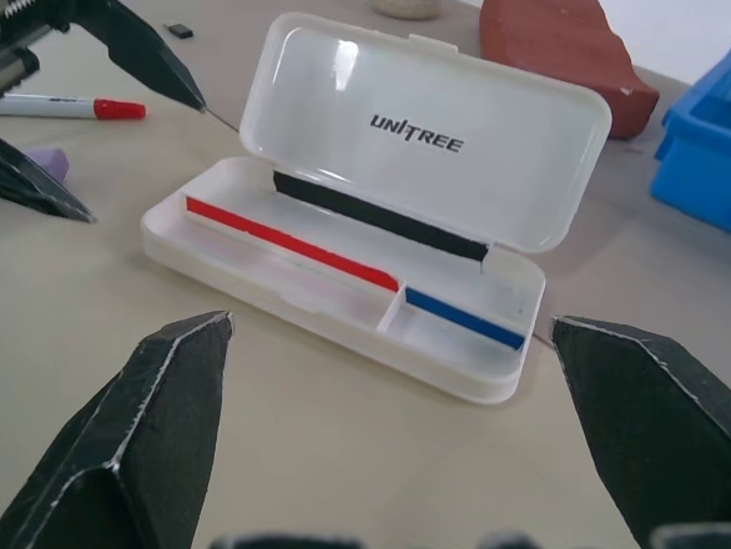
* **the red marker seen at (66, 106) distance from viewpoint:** 34 centimetres
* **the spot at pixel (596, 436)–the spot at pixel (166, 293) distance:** 20 centimetres
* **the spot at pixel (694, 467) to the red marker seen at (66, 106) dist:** 40 centimetres
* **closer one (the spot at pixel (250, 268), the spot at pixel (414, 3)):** The spot at pixel (250, 268)
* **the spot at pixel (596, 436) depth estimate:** 8 centimetres
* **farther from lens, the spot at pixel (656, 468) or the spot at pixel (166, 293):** The spot at pixel (166, 293)
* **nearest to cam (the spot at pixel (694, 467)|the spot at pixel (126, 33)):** The spot at pixel (694, 467)
